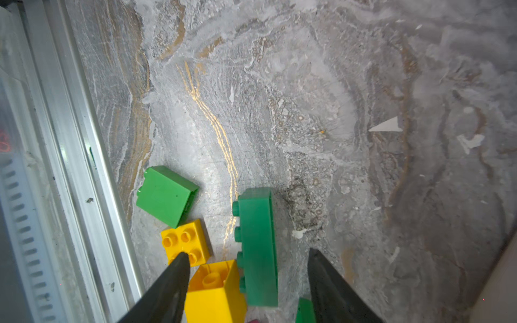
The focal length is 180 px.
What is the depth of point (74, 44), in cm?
16.5
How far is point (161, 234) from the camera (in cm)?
14.6
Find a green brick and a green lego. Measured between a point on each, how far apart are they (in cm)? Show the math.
Green brick: at (304, 308), depth ≈ 13.0 cm
Green lego: at (252, 206), depth ≈ 11.0 cm
Offset in the image plane ≈ 8.4 cm
Depth offset = 13.0 − 11.0 = 2.0 cm
Straight-line distance = √(offset in the image plane² + depth offset²) = √(8.4² + 2.0²) = 8.6 cm
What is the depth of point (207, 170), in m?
0.146
